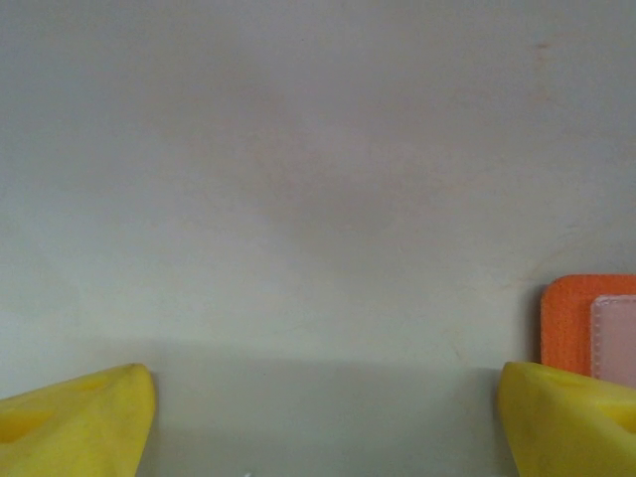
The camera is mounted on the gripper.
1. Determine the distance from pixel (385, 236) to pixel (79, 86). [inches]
3.4 in
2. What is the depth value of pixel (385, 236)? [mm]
97 mm
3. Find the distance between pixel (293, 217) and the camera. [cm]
9.7 cm
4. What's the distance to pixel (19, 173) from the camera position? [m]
0.098 m
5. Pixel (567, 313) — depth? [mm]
95 mm
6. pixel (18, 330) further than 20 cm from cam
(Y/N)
N
